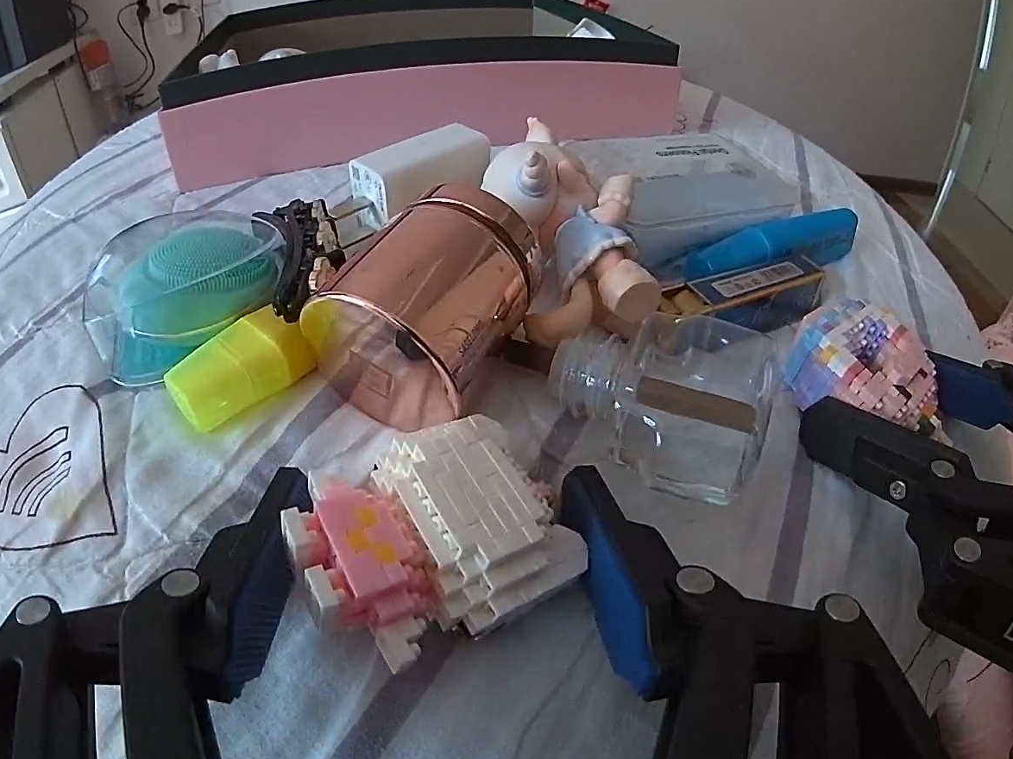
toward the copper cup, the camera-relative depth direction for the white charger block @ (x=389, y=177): closer
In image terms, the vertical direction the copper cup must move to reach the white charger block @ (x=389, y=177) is up.
